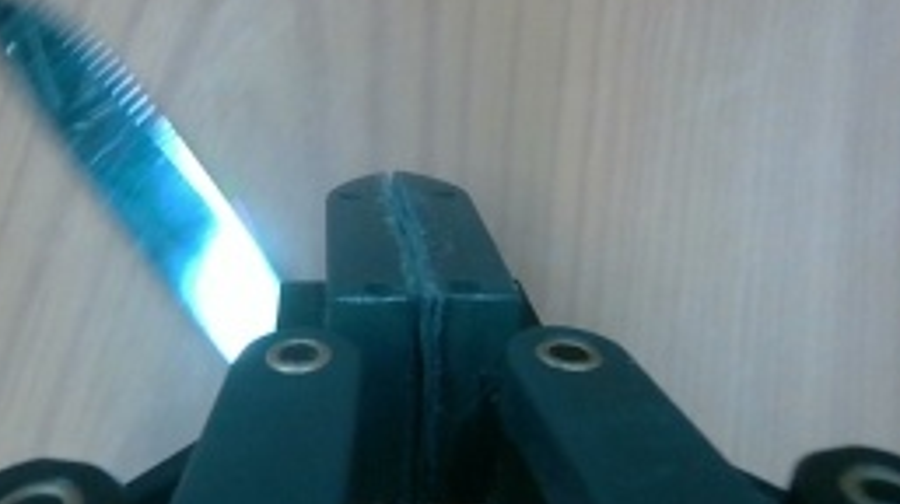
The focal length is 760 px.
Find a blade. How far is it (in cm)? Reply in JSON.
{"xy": [113, 141], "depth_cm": 12.6}
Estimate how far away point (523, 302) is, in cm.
8.5
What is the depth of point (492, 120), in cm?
11.3
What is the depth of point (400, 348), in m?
0.084
